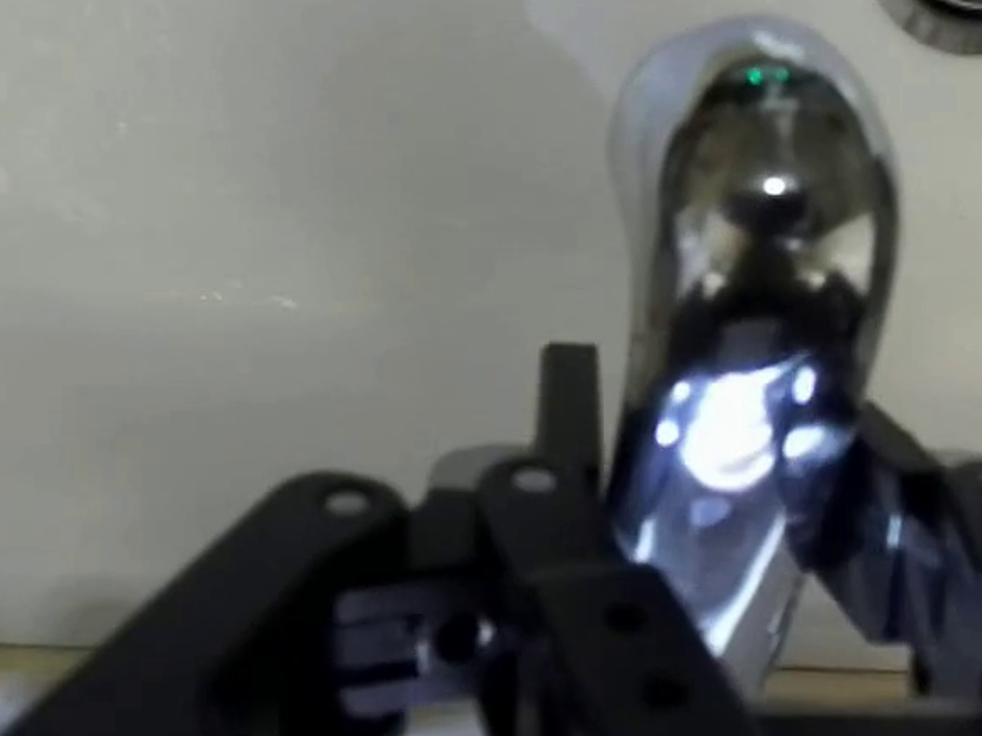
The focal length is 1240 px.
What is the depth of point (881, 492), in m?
0.128
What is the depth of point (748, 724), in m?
0.084
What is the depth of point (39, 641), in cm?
38.2
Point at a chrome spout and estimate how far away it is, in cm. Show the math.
Location: (747, 138)
Edge pixels: (630, 354), (874, 354)
Size in the image = 874 - 630 = 244 px
Real size ≈ 2.8 cm
Distance = focal length · real size / size in the image = 1240 · 2.8 / 244 = 14.2 cm
